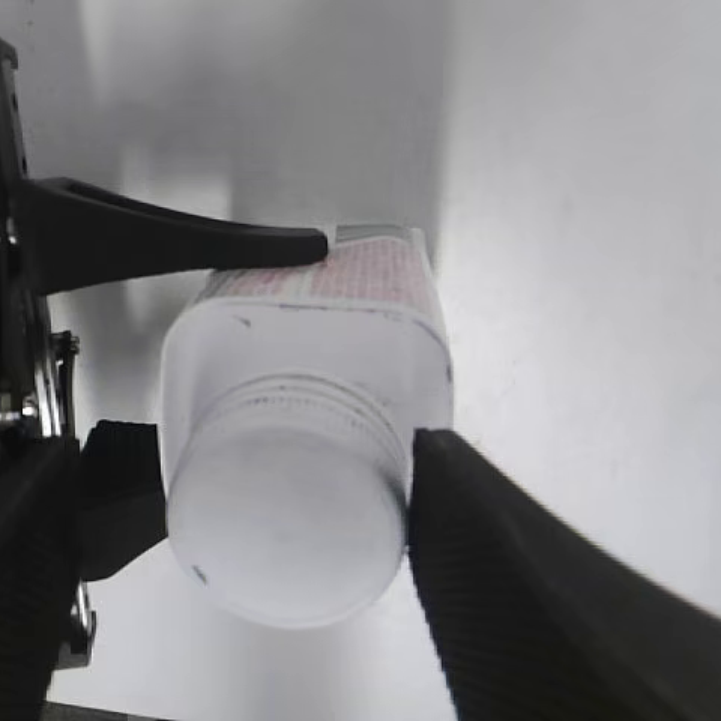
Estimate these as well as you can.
**Question:** How far left/right must the TCP travel to sit in line with the bottle? Answer in a sentence.
**Answer:** The lateral offset of the bottle from the gripper fingertips is 0.010 m to the right.

**Question:** How far ahead of the fingertips, in the direction they point, is the bottle? Answer in a sentence.
**Answer:** In the pointing direction, the distance still to close between the jaws and the bottle is 0.015 m.

**Question:** For the hand to aim right at the bottle, up or down according to its camera? Answer in a sentence.
**Answer:** Per the wrist feed, pointing the jaws at the bottle needs a move up.

